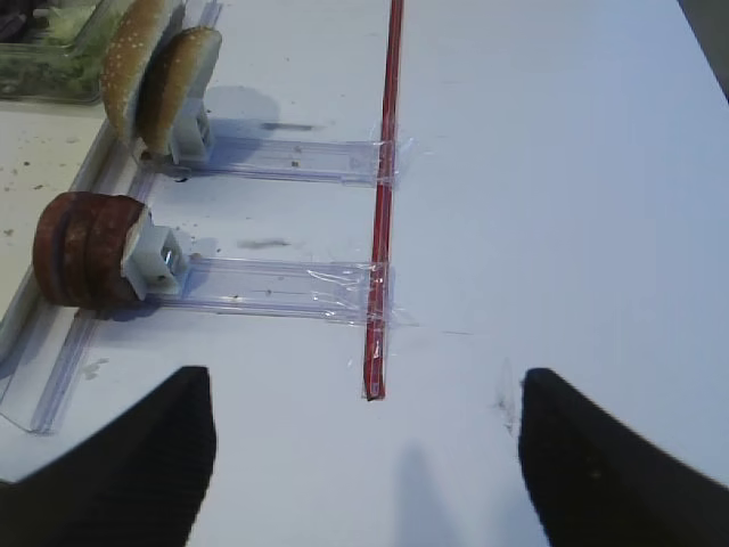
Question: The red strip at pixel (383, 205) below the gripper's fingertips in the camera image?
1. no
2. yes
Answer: 1

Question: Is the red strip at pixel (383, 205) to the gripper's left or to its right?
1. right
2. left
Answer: 1

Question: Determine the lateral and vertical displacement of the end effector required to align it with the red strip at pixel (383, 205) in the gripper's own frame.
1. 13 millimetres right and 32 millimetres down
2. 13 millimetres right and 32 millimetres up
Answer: 1

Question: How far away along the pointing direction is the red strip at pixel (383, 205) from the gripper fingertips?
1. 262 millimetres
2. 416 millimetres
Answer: 1

